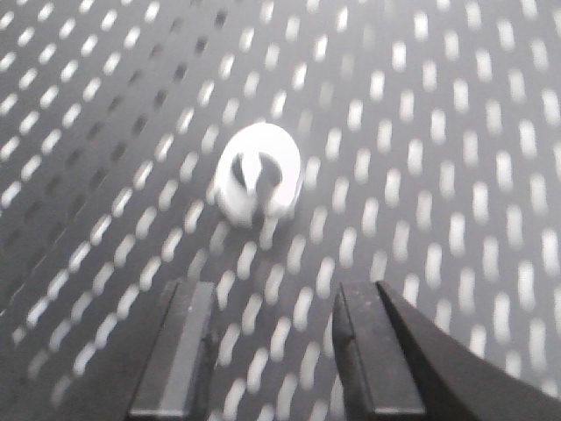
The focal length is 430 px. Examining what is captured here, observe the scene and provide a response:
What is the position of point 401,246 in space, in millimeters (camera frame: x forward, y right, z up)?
(181, 50, -21)

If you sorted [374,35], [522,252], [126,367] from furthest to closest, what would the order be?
[374,35] → [522,252] → [126,367]

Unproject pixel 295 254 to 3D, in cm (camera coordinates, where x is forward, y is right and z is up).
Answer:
(18.7, 0.7, -2.5)

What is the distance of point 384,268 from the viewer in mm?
180

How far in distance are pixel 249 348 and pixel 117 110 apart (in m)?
0.13

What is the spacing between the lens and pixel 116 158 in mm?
205

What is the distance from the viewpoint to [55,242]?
204 millimetres

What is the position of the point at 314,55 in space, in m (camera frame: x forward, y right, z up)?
(0.201, 0.016, 0.065)

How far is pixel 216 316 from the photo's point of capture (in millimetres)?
103

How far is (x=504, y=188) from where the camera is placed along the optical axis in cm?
17.9

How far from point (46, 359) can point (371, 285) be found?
0.546ft

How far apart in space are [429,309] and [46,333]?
0.17 metres

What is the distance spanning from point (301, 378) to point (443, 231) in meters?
0.09

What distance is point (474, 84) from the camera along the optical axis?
0.618 feet

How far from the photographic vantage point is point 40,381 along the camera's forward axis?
198 mm

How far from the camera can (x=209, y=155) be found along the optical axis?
7.82 inches

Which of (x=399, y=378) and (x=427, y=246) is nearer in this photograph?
(x=399, y=378)

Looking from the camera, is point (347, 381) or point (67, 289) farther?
point (67, 289)

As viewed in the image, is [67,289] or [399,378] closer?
[399,378]

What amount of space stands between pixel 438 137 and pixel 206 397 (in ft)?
0.47

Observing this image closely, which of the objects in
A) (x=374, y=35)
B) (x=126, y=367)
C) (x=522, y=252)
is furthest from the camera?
(x=374, y=35)

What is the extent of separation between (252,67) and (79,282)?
0.13 metres

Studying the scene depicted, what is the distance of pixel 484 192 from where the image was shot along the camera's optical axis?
180 millimetres
